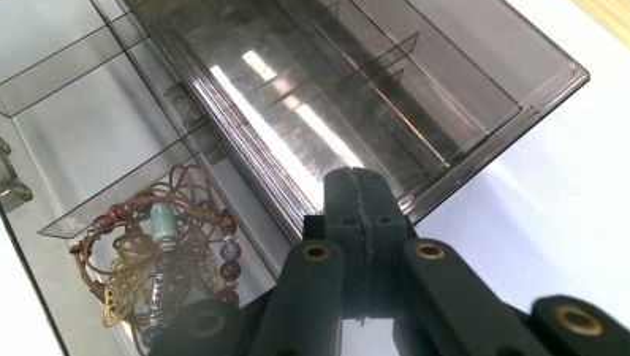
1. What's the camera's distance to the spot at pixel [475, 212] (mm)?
219 millimetres
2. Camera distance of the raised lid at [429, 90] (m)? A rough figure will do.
0.24 metres
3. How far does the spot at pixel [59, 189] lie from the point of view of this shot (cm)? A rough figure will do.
22 centimetres
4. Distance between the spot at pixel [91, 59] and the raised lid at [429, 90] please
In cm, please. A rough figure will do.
25 centimetres
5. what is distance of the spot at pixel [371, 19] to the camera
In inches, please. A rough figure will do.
10 inches
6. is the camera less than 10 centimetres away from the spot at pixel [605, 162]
nope
